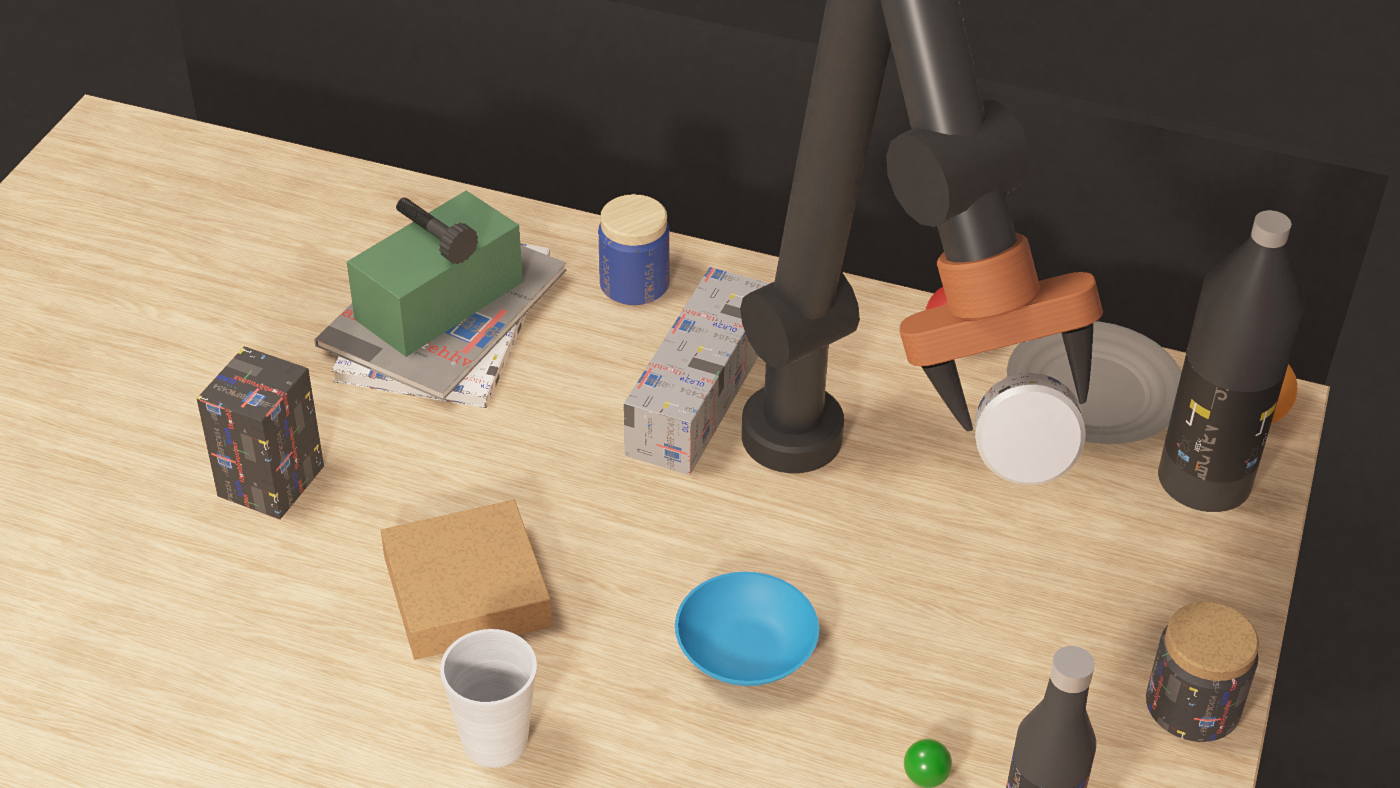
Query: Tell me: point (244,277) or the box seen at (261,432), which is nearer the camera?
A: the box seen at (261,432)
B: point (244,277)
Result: A
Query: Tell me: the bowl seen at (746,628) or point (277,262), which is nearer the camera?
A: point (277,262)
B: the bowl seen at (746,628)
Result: B
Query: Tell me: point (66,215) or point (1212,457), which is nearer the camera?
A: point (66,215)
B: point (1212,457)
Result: B
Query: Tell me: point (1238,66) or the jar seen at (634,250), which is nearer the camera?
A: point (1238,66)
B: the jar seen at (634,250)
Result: B
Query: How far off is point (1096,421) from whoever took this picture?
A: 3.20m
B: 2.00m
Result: B
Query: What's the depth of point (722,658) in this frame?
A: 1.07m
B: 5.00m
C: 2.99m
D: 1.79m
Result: D
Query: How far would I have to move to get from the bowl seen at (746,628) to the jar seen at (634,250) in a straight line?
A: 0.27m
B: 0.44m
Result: B
